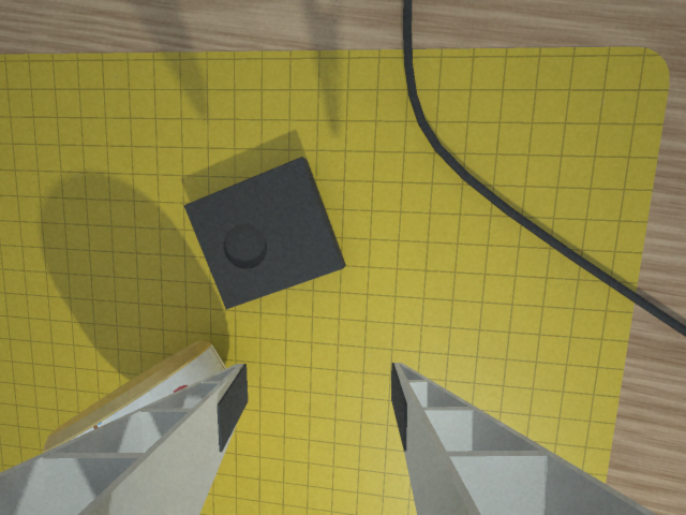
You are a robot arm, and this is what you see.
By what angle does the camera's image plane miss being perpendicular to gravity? About 11°.
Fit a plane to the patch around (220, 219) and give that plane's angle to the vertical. About 90°.
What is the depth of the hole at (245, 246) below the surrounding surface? About 0.3 cm.
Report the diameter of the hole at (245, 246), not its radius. About 2.6 cm.
